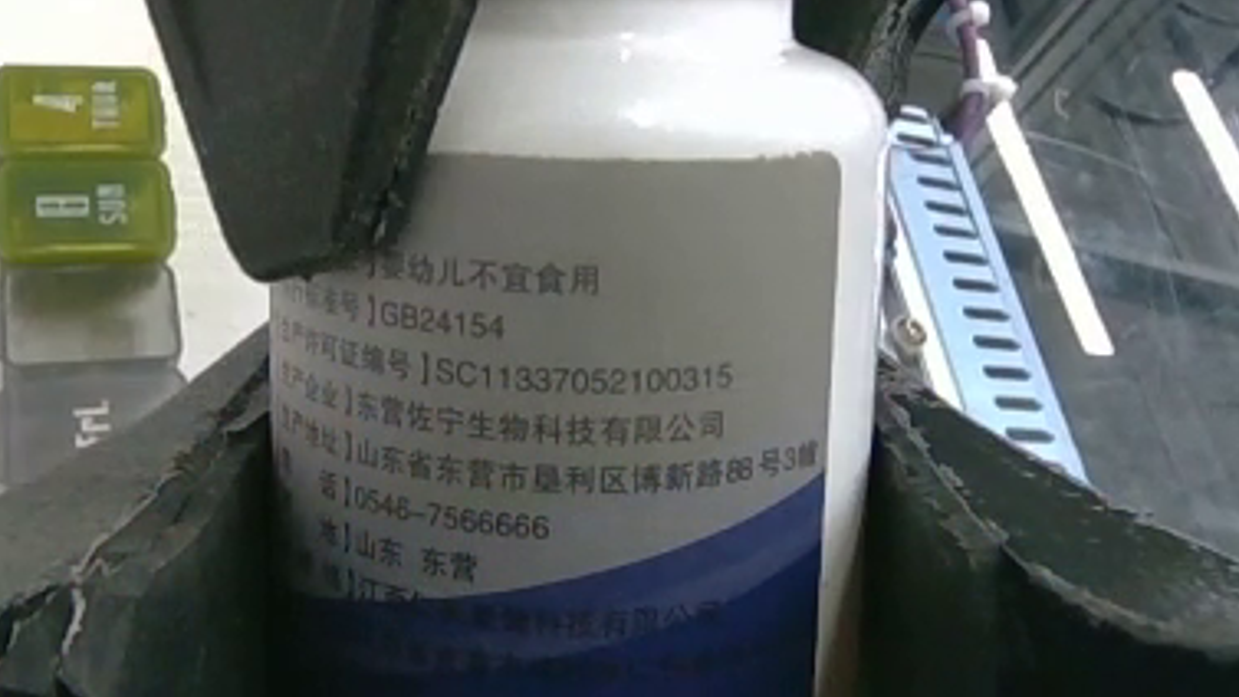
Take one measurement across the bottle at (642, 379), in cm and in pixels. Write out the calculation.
Real size ~ 4.5 cm
Endpoints: (273, 357), (870, 394)
Size in the image = sqrt((870 - 273)**2 + (394 - 357)**2) = 598 px
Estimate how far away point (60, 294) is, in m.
0.294
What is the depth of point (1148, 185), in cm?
50.2
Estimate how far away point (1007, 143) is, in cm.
48.7
